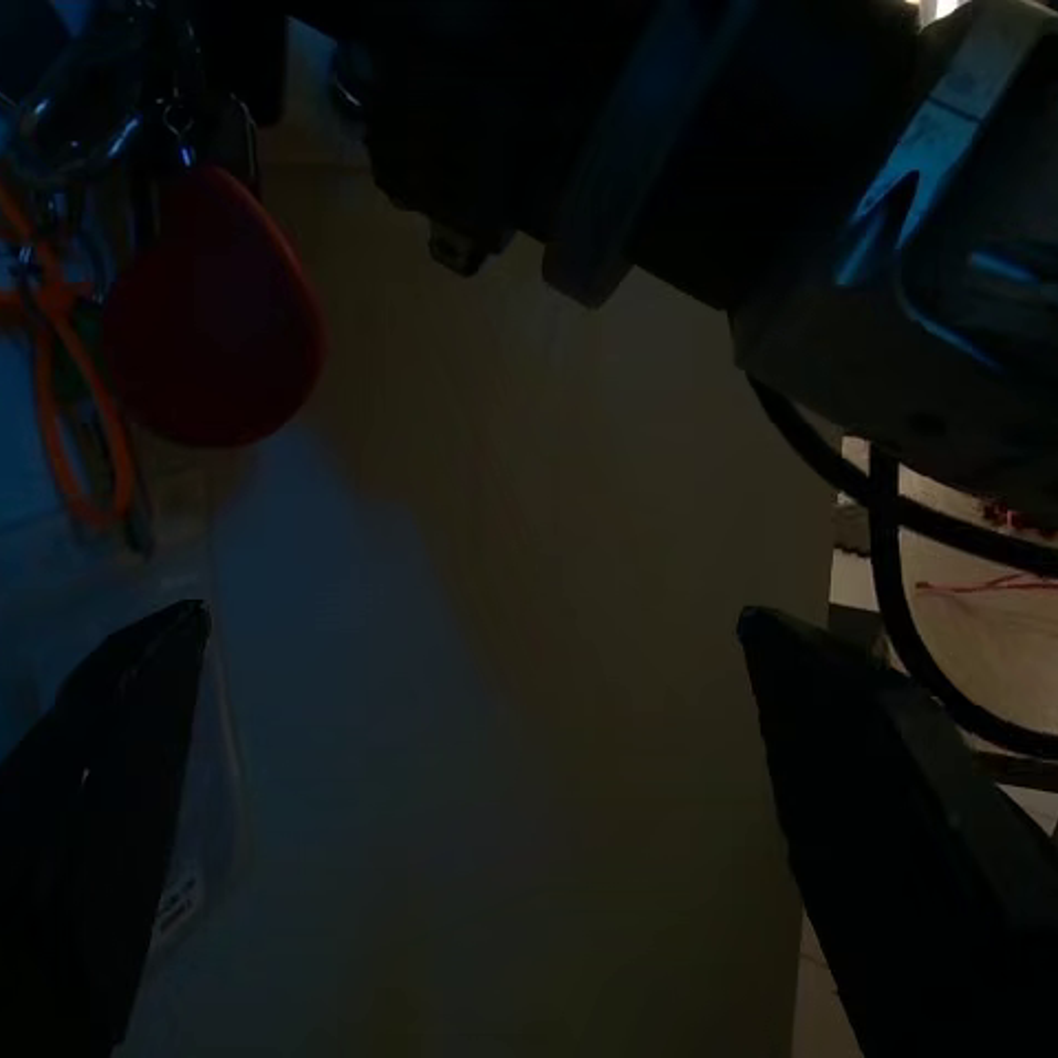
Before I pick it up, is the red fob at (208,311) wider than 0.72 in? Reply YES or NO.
YES
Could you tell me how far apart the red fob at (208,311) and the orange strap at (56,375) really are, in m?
~0.031 m
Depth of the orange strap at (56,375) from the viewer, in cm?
~15.7 cm
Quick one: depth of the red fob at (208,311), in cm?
~15.1 cm
